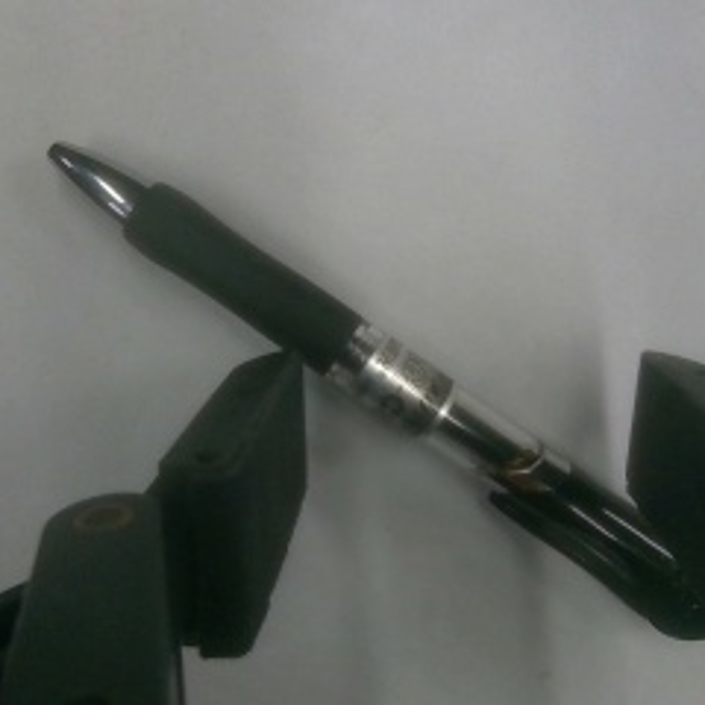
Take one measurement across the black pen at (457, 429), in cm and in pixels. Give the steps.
Real size ≈ 13.1 cm
Endpoints: (65, 144), (697, 603)
Size in pixels = √((697 − 65)² + (603 − 144)²) = 781 px
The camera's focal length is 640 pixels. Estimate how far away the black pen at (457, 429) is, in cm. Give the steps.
Distance = focal length × real size / size in pixels = 640 × 13.1 / 781 = 10.7 cm
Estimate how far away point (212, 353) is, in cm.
11.2
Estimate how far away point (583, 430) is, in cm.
12.0
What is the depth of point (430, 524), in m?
0.119
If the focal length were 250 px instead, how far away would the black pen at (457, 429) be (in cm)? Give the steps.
Distance = focal length × real size / size in pixels = 250 × 13.1 / 781 = 4.2 cm
